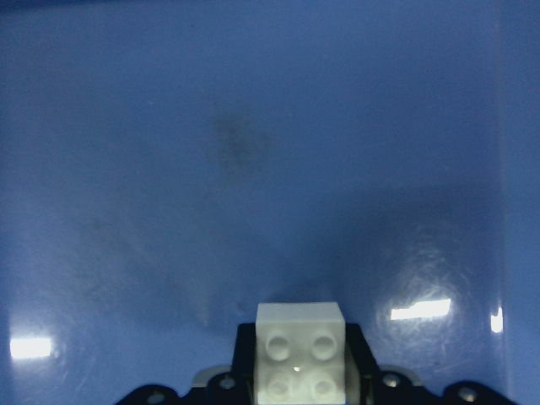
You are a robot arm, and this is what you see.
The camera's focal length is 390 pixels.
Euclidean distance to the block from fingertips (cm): 1.9
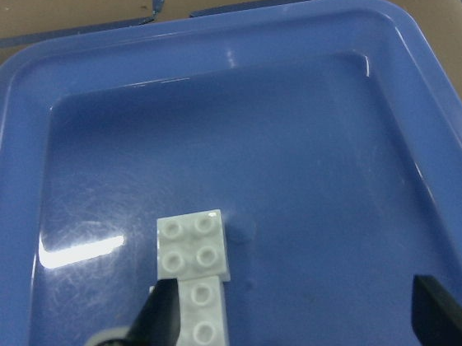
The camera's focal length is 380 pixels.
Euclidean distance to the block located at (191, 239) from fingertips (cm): 5.7
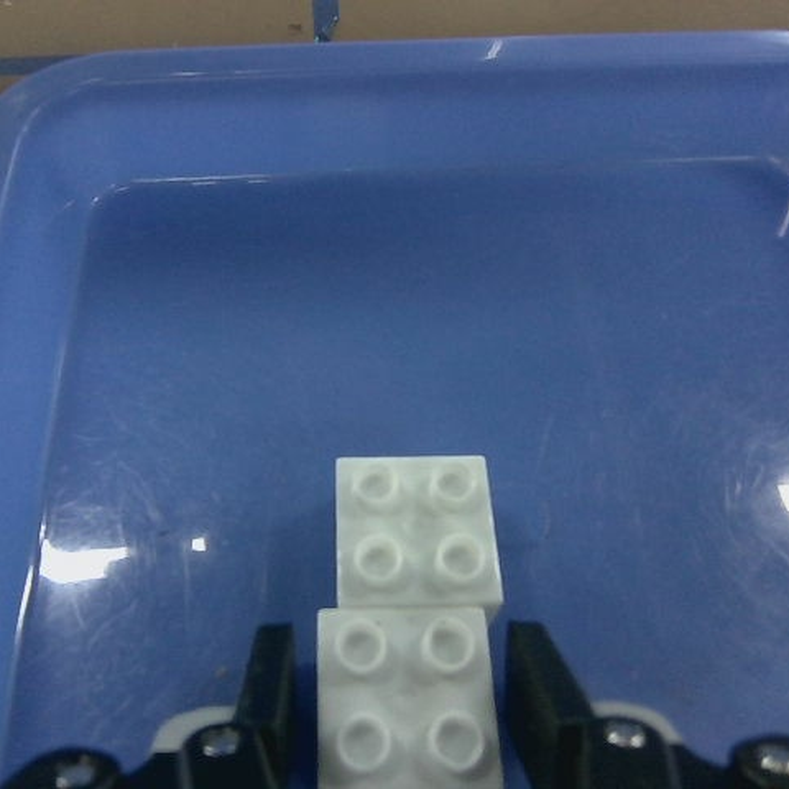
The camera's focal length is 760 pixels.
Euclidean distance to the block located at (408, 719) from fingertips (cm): 2.5
